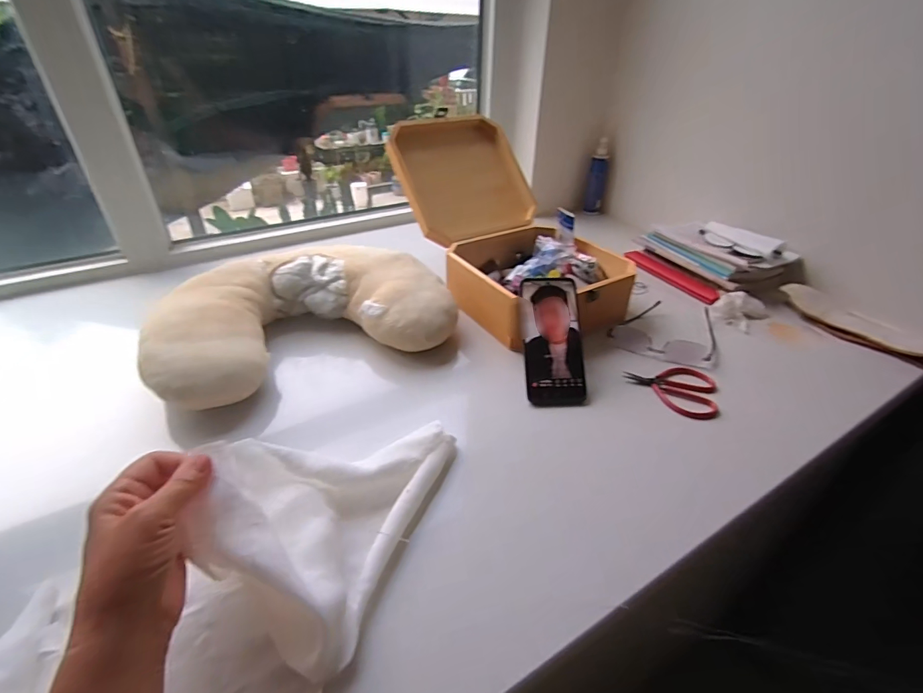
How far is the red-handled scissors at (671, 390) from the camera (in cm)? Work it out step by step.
Opposite edges: (625, 372), (716, 417)
Physical size across the view ~ 13.2 cm
Size in the image = sqrt((716 - 625)**2 + (417 - 372)**2) = 102 px
Focal length ~ 450 px
Depth = focal length * physical size / size in the image = 450 * 13.2 / 102 = 58.2 cm
